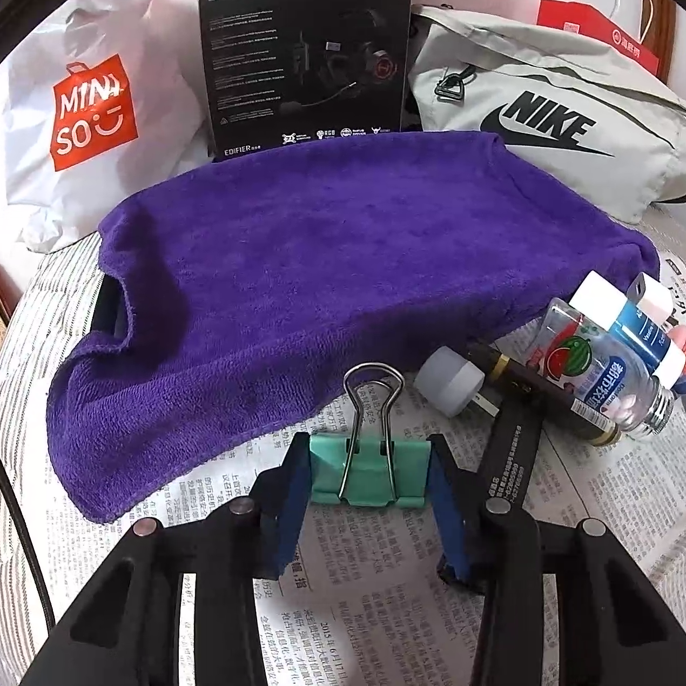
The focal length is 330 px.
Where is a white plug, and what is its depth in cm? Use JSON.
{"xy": [449, 381], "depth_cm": 12.3}
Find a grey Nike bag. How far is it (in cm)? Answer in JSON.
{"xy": [552, 119], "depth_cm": 23.3}
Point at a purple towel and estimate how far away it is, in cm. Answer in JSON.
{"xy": [319, 286], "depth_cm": 17.1}
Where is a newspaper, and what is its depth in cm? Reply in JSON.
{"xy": [385, 578], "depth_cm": 9.7}
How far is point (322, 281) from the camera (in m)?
0.173
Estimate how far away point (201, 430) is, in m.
0.109
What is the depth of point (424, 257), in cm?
18.8
